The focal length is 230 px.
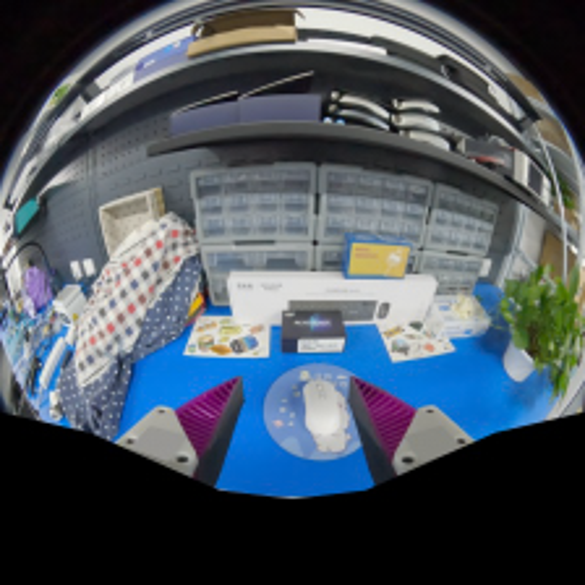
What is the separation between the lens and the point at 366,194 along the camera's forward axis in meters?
0.458

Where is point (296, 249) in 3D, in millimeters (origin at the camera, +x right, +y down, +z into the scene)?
(8, -101, 539)

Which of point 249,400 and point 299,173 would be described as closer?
point 249,400

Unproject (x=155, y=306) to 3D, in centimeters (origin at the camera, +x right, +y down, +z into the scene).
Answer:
(-32.7, 3.6, 47.3)

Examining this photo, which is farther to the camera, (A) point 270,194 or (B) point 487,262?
(B) point 487,262

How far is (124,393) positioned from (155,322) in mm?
195

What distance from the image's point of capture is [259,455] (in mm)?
310

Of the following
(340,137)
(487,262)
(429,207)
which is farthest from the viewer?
(487,262)

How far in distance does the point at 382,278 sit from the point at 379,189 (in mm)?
206

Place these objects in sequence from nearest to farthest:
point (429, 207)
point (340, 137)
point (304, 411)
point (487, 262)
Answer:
point (340, 137) < point (304, 411) < point (429, 207) < point (487, 262)

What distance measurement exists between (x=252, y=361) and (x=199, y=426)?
411 mm

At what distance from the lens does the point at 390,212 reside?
1.574 feet

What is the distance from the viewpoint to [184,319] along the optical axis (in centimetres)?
53.3

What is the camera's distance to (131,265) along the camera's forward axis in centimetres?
44.2

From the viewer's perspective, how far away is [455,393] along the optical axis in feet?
1.246

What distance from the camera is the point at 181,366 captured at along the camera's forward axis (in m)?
0.460

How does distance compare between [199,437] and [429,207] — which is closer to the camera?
[199,437]

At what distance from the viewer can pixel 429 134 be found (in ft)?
1.076

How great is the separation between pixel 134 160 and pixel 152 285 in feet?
1.555

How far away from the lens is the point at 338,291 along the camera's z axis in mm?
526

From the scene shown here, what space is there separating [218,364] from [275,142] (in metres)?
0.587

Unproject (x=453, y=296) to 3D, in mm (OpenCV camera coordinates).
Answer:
(500, 14, 585)

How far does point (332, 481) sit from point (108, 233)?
3.091 ft
